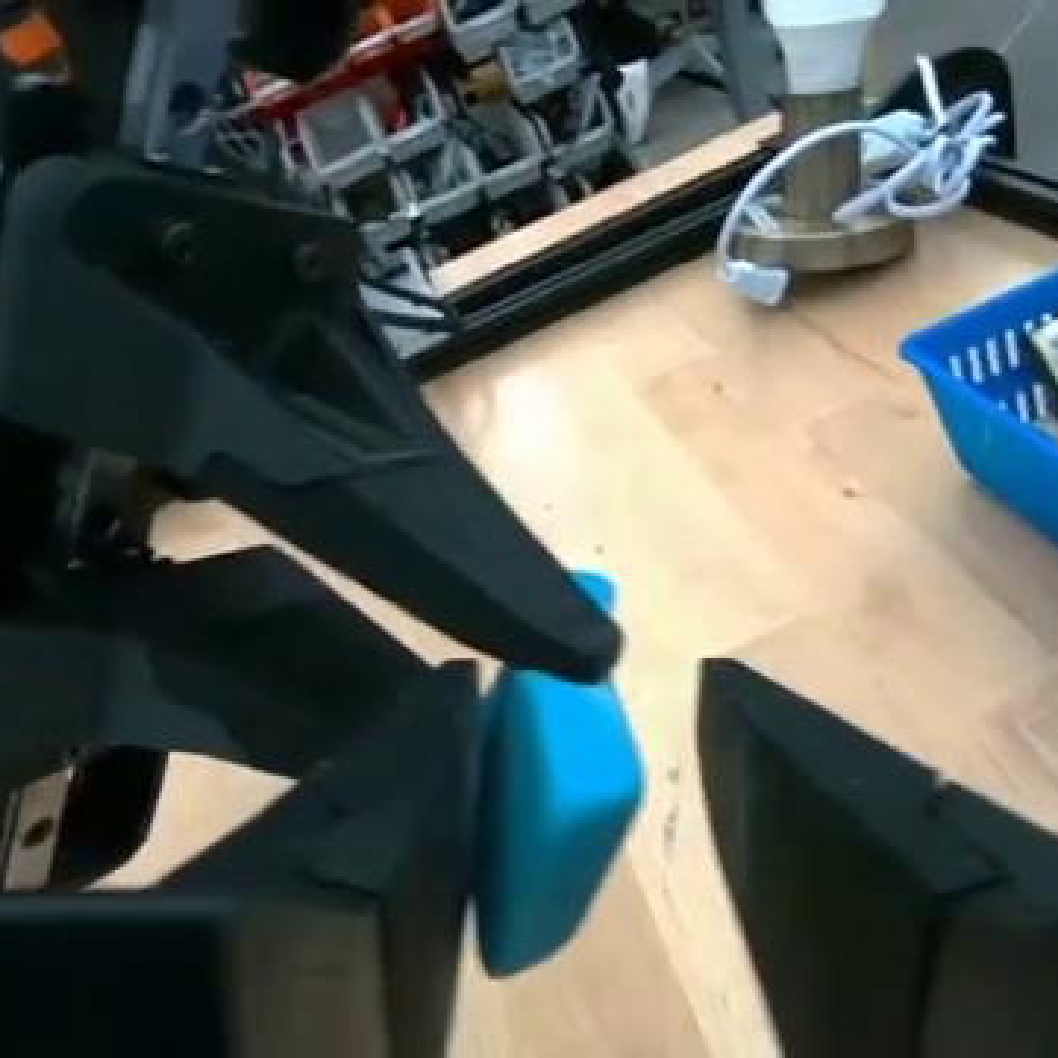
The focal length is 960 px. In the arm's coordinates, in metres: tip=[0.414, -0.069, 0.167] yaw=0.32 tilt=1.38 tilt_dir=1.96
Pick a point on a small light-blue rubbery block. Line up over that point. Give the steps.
Small light-blue rubbery block: pixel (551, 794)
Going straight down, the gripper lands at: (587, 698)
Gap right in the image ≈ -0.002 m
Gap up in the image ≈ -0.022 m
Image right, in the arm's axes = (cos(yaw), sin(yaw)) = (cos(0.32), sin(0.32)) = (0.949, 0.315)
Image up, in the arm's axes = (-sin(yaw), cos(yaw)) = (-0.315, 0.949)
Move = gap right × image right + gap up × image up = -0.002 × (0.949, 0.315) + (-0.022) × (-0.315, 0.949) = (0.005, -0.022) m
Goal = tip + move = (0.414, -0.069) + (0.005, -0.022) = (0.419, -0.091) m
Length of the move = √(0.005² + (-0.022)²) = 0.023 m
Lined up to begin with (within 0.02 m)? 0.023 ≥ 0.02, so no
